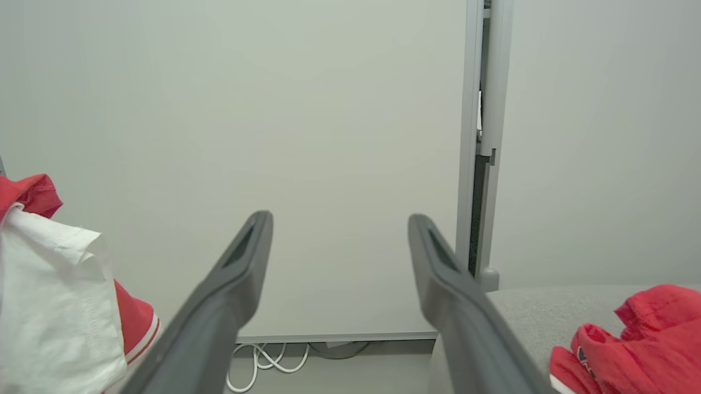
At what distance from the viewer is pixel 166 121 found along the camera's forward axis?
0.67 meters

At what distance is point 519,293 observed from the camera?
1.565 feet

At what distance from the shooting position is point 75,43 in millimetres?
628

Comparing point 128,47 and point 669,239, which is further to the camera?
point 669,239

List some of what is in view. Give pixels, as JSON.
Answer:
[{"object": "white cable", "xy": [261, 359]}]

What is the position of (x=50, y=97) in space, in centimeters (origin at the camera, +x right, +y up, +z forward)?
(-59.6, 19.9, 65.6)

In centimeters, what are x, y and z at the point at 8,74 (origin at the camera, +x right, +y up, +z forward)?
(-68.1, 24.5, 64.5)

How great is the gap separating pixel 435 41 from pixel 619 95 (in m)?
0.36

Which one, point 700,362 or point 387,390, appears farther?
point 387,390

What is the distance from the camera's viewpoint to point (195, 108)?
0.66 m

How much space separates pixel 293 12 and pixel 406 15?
7.83 inches

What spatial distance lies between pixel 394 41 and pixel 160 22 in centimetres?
42.7

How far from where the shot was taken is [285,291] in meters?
0.78

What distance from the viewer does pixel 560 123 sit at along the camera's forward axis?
662 mm

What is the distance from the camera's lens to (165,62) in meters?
0.64

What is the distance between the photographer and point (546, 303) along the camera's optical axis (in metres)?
0.44

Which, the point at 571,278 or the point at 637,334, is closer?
the point at 637,334

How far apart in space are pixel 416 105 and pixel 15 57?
2.581 feet
